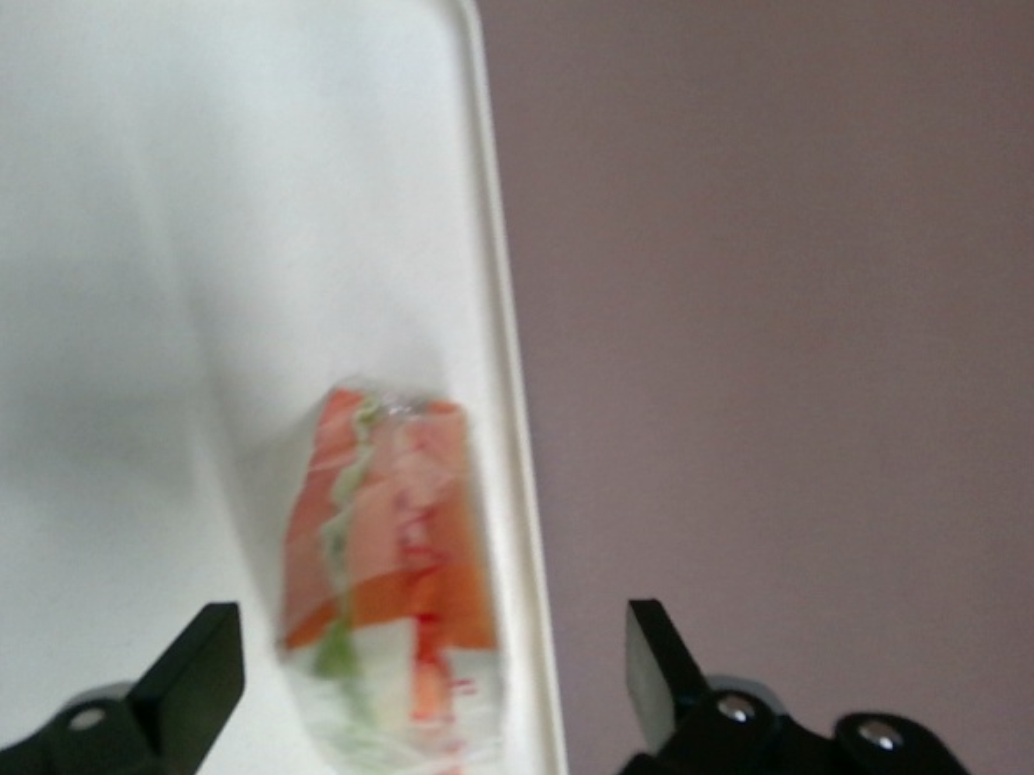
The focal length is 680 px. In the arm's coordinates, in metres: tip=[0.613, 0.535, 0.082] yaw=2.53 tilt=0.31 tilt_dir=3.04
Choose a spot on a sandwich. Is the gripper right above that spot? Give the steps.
Sandwich: pixel (388, 571)
Where the gripper would land: (417, 574)
Error right in the picture ≈ -0.008 m
Error up in the picture ≈ 0.001 m
Picture right, in the arm's axes = (cos(yaw), sin(yaw)) = (cos(2.53), sin(2.53)) = (-0.819, 0.574)
Picture up, in the arm's axes = (-sin(yaw), cos(yaw)) = (-0.574, -0.819)
Move = error right × picture right + error up × picture up = -0.008 × (-0.819, 0.574) + 0.001 × (-0.574, -0.819) = (0.006, -0.005) m
Target = tip + move = (0.613, 0.535) + (0.006, -0.005) = (0.619, 0.530) m
Distance to move = √(0.006² + (-0.005)²) = 0.008 m
Lined up (within 0.02 m)? 0.008 < 0.02, so yes
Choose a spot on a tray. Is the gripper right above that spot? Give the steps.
Tray: pixel (126, 306)
Where the gripper would land: (417, 574)
Error right in the picture ≈ -0.084 m
Error up in the picture ≈ 0.080 m
Picture right, in the arm's axes = (cos(yaw), sin(yaw)) = (cos(2.53), sin(2.53)) = (-0.819, 0.574)
Picture up, in the arm's axes = (-sin(yaw), cos(yaw)) = (-0.574, -0.819)
Move = error right × picture right + error up × picture up = -0.084 × (-0.819, 0.574) + 0.080 × (-0.574, -0.819) = (0.023, -0.114) m
Target = tip + move = (0.613, 0.535) + (0.023, -0.114) = (0.636, 0.421) m
Distance to move = √(0.023² + (-0.114)²) = 0.116 m
Lined up (within 0.02 m)? 0.116 ≥ 0.02, so no
